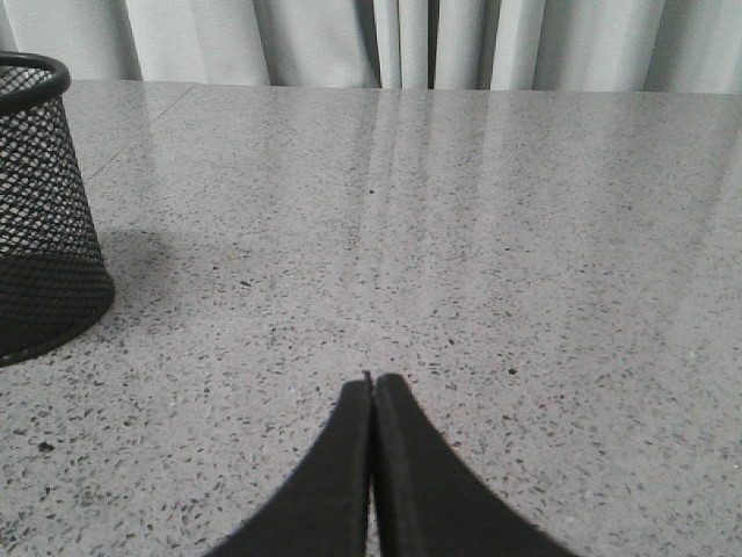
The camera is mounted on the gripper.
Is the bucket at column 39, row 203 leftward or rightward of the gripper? left
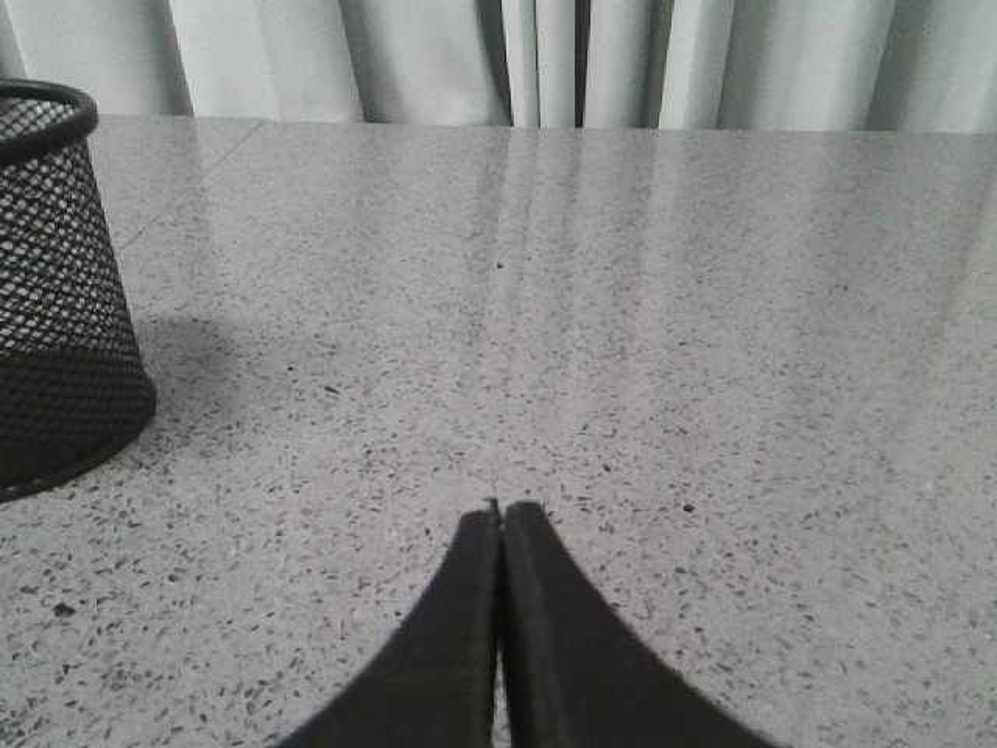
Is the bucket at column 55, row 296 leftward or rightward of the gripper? left
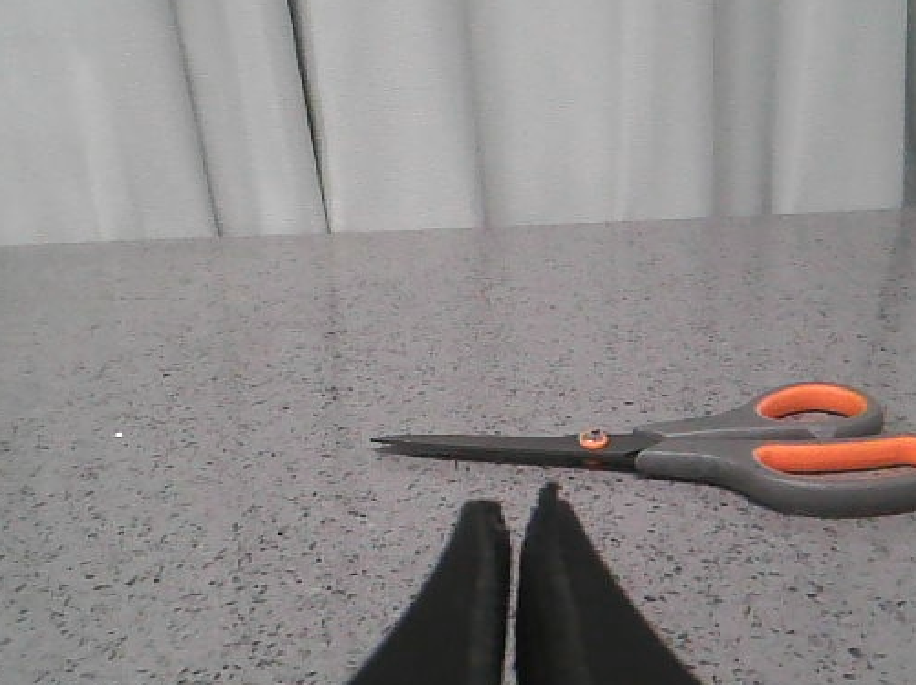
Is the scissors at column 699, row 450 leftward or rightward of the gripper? right
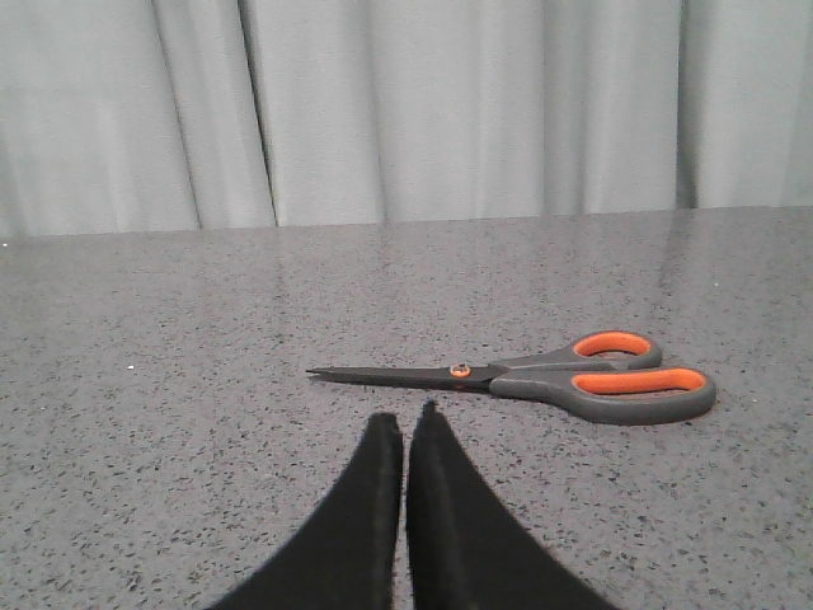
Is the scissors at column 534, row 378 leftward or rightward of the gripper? right
